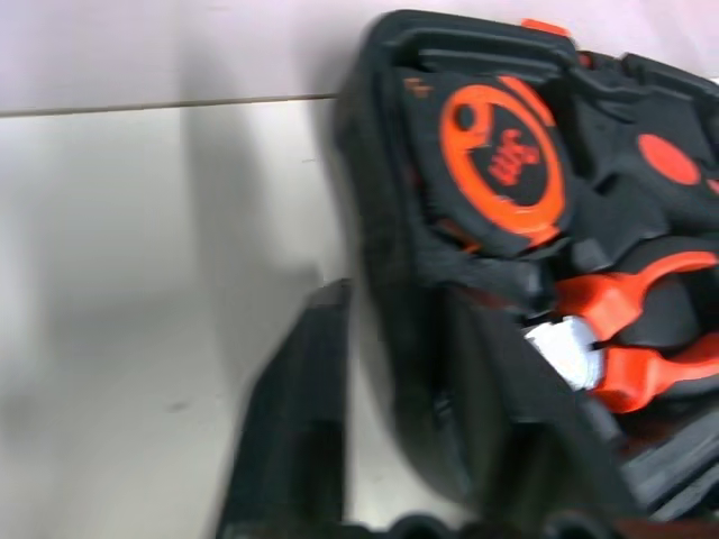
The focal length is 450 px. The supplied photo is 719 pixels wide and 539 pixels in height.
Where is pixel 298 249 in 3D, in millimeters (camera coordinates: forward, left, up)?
(122, 17, 5)

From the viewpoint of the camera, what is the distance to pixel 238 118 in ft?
0.41

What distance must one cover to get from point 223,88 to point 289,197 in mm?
37

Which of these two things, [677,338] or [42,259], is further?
[677,338]

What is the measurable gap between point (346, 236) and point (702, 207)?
0.14 metres

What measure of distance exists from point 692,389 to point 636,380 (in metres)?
0.03

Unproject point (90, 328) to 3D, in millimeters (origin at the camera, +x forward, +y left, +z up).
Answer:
(97, 59, -13)

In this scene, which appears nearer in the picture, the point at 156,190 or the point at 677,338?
the point at 156,190

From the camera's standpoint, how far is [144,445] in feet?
0.31

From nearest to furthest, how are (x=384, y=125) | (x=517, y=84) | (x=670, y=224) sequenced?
(x=384, y=125)
(x=517, y=84)
(x=670, y=224)

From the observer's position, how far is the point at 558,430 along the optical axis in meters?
0.06

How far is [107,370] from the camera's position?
96mm

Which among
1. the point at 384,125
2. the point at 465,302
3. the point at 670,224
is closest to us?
the point at 465,302

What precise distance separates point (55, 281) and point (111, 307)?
1.3cm

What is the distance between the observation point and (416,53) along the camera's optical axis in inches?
4.75

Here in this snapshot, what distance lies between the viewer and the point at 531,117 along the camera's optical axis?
138 millimetres

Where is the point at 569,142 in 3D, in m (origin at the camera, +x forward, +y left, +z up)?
(0.153, -0.072, 0.044)

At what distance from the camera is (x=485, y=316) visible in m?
0.08

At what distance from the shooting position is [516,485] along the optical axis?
0.222ft

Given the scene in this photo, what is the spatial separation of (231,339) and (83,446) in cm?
3.7

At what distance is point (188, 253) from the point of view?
0.11m

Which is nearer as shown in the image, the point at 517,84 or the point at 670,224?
the point at 517,84

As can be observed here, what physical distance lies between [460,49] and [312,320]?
0.10 metres
